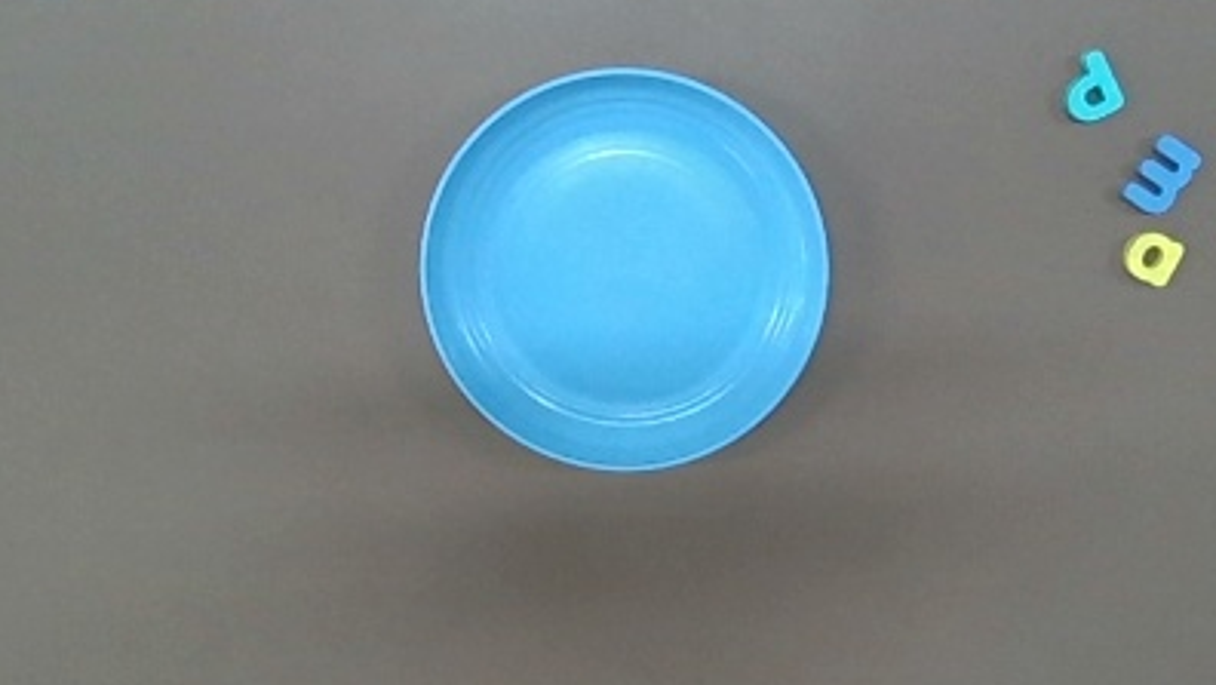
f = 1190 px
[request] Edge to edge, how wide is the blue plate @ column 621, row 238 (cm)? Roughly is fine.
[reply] 20
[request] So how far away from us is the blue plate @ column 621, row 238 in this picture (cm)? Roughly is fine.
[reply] 60
